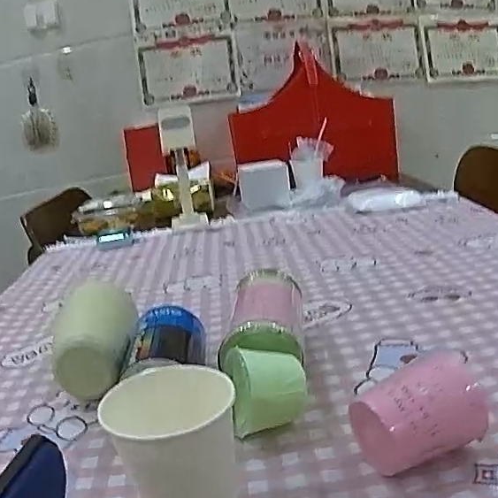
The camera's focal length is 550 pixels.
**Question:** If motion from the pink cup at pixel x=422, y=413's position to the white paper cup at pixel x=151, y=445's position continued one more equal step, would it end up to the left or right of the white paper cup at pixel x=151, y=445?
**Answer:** left

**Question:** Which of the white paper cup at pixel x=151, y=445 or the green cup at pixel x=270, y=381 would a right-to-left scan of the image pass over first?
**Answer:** the green cup

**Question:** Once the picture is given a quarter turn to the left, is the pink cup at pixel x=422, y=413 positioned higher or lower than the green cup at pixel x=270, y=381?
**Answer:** higher

